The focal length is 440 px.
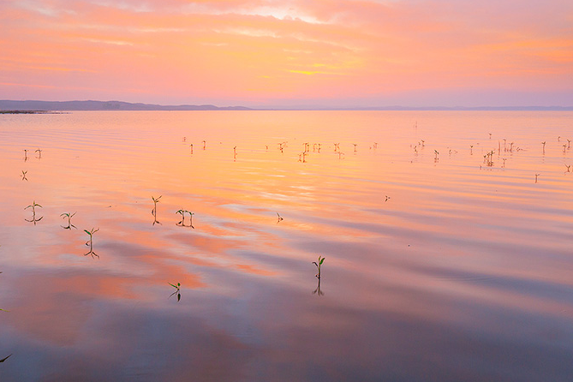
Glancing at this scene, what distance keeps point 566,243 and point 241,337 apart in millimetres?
9151

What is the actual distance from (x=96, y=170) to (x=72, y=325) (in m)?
18.0

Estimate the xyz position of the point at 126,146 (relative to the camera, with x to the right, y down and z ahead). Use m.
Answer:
(-14.20, -3.99, 37.96)

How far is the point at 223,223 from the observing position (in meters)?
13.1

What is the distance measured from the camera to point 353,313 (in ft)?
24.6

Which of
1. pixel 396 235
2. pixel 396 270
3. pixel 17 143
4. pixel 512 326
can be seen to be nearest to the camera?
pixel 512 326

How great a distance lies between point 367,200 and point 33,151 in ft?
87.1

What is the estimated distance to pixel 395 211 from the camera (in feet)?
49.5

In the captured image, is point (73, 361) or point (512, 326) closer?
point (73, 361)

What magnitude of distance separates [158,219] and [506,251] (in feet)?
31.1

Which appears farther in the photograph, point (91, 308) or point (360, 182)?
point (360, 182)

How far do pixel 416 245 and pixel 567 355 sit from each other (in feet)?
16.2

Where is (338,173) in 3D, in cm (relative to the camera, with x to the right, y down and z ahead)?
(278, -97, 2386)

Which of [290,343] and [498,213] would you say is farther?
[498,213]

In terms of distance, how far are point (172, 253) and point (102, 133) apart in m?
49.7

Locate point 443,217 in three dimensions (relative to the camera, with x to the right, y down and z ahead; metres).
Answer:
(4.88, 0.82, 14.16)

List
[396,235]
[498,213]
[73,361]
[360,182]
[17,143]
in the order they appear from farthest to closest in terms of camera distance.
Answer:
[17,143] > [360,182] > [498,213] > [396,235] > [73,361]

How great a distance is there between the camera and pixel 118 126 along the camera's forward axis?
74302 millimetres

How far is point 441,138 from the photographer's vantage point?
48.2 meters

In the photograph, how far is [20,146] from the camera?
35.0 meters

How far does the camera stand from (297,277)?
906 cm

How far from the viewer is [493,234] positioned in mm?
12364

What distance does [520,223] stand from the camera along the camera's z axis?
13628 mm
